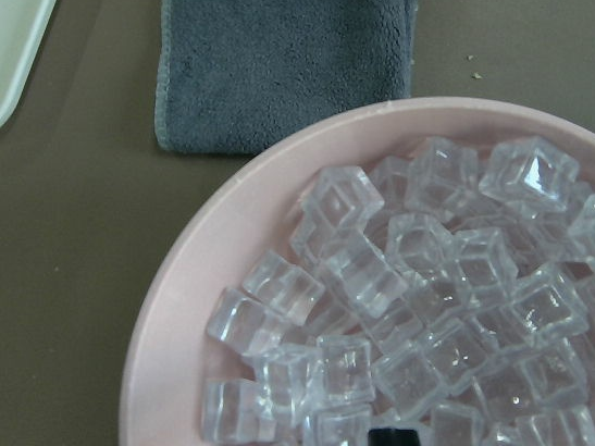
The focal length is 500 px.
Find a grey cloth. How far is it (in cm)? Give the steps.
Pixel: (288, 19)
Opposite edges: (162, 39), (411, 39)
Size in the image = 411 - 162 = 249 px
Real size: about 12.5 cm
Distance from the camera = focal length * real size / size in the image = 500 * 12.5 / 249 = 25.1 cm
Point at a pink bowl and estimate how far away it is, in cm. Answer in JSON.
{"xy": [245, 218], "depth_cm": 18.2}
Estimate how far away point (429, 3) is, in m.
0.264
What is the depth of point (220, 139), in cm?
24.4
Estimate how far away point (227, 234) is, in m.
0.179
